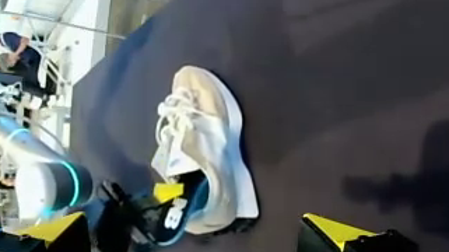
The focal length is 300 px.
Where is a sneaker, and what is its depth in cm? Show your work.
Pixel: (199, 125)
Endpoints: (154, 157), (240, 142)
Size in pixels = sqrt((240 - 154)^2 + (157 - 142)^2) = 87 px
True size ≈ 13.2 cm
Distance = focal length * true size / size in pixels = 300 * 13.2 / 87 = 45.5 cm
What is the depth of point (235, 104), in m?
0.46
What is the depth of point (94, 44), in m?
3.03
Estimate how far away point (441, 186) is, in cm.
22.8
